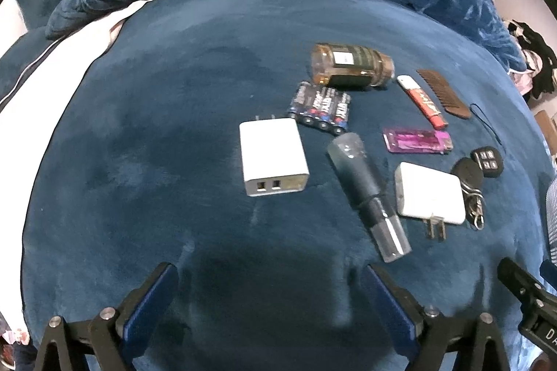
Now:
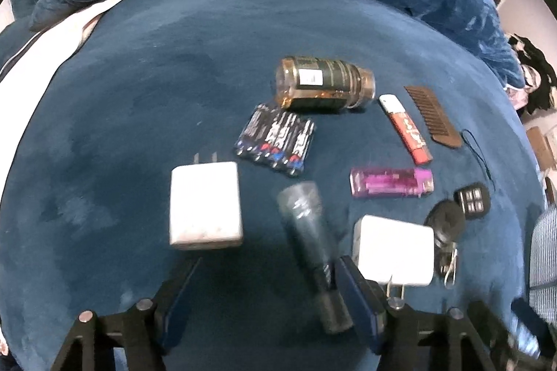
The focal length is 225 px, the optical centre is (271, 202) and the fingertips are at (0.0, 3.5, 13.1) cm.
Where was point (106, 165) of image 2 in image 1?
[160, 133]
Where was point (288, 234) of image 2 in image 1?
[340, 176]
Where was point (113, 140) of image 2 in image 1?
[164, 114]
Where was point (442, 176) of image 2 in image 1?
[458, 139]
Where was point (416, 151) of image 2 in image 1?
[433, 117]
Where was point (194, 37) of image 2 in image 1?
[224, 33]
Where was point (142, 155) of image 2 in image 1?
[197, 124]
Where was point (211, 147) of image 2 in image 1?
[267, 113]
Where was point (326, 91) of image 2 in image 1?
[356, 70]
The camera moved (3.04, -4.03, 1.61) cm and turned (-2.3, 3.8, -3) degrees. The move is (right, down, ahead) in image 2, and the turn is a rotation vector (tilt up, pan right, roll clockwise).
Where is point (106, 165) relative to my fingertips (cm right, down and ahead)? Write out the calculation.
In image 1: (160, 133)
Lens distortion: significant, but it mostly cancels in the depth
Corrected for the turn = (160, 133) rotated by (2.3, -3.8, 3) degrees = (143, 114)
Parallax in y = 114 − 165 = -51 px
Pixels from centre = 114 − 202 = -88 px
Depth = (focal length × move down − pixels from centre × move ahead) / parallax = (225 × (-4.03) − (-88) × 1.61) / (-51) = (-906.75 − (-141.68)) / (-51) = -765.07 / (-51) = 15.0 cm
Right of the camera ≈ -13.8 cm
Down from the camera ≈ -3.1 cm
From the fingertips = (right, down, depth) − fingertips = (-13.8, -3.1, 15.0) − (0.0, 3.5, 13.1) = (-13.8, -6.6, 1.9) cm
Would closing now pinch that exact spot? no
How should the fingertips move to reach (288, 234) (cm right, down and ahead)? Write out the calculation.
In image 1: (340, 176)
Lens distortion: small
Corrected for the turn = (340, 176) rotated by (2.3, -3.8, 3) degrees = (326, 171)
Parallax in y = 171 − 234 = -63 px
Pixels from centre = 171 − 202 = -31 px
Depth = (focal length × move down − pixels from centre × move ahead) / parallax = (225 × (-4.03) − (-31) × 1.61) / (-63) = (-906.75 − (-49.91)) / (-63) = -856.84 / (-63) = 13.6 cm
Right of the camera = (x − centre x) × depth / focal length = (288 − 271) × 13.6 / 225 = 1.0 cm
Down from the camera = (y − centre y) × depth / focal length = (234 − 202) × 13.6 / 225 = 1.9 cm
From the fingertips = (right, down, depth) − fingertips = (1.0, 1.9, 13.6) − (0.0, 3.5, 13.1) = (1.0, -1.6, 0.5) cm
Would closing now pinch that exact spot? maybe
